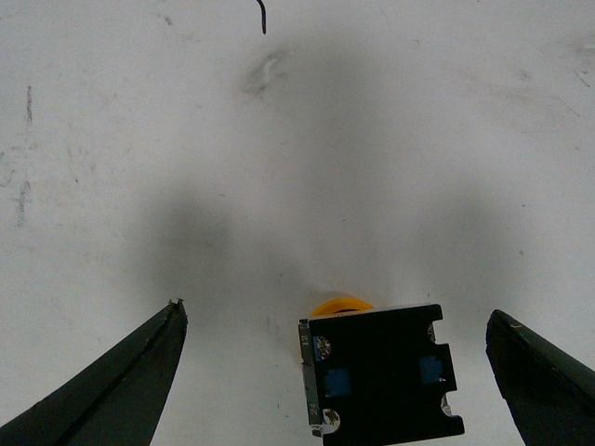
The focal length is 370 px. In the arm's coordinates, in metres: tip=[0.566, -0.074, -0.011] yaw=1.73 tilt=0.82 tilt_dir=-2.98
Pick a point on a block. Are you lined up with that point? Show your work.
Block: pixel (379, 372)
Going straight down, the gripper lands at: (330, 306)
Offset right in the picture ≈ 0.010 m
Offset up in the picture ≈ -0.017 m
Picture right, in the arm's axes = (cos(yaw), sin(yaw)) = (cos(1.73), sin(1.73)) = (-0.159, 0.987)
Picture up, in the arm's axes = (-sin(yaw), cos(yaw)) = (-0.987, -0.159)
Move = offset right × picture right + offset up × picture up = 0.010 × (-0.159, 0.987) + (-0.017) × (-0.987, -0.159) = (0.015, 0.013) m
Goal = tip + move = (0.566, -0.074) + (0.015, 0.013) = (0.581, -0.061) m
Length of the move = √(0.015² + 0.013²) = 0.01985 m
Lined up (within 0.02 m)? 0.01985 < 0.02, so yes
